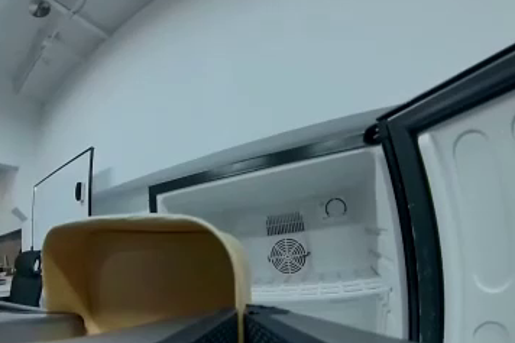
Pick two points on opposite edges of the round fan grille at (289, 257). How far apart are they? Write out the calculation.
Physical size ≈ 8.2 cm
Edge pixels: (275, 243), (301, 269)
Apparent size = √((301 − 275)² + (269 − 243)²) = 37 px
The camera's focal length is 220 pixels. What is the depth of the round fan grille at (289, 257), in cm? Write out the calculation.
Distance from the camera = focal length × physical size / apparent size = 220 × 8.2 / 37 = 48.8 cm
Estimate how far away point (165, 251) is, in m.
0.146
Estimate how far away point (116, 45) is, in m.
1.521
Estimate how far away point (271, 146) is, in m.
0.909
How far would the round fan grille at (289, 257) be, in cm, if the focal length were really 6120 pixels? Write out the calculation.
Distance from the camera = focal length × physical size / apparent size = 6120 × 8.2 / 37 = 1356.3 cm
